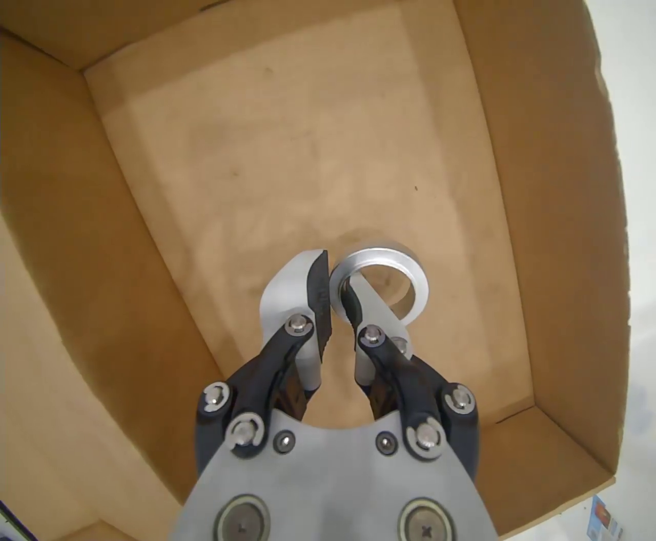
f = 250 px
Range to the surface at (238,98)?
Roughly 0.132m.
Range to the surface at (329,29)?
Roughly 0.125m.
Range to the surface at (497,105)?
Roughly 0.131m.
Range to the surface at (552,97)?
Roughly 0.103m.
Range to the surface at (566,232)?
Roughly 0.120m.
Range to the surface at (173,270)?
Roughly 0.152m.
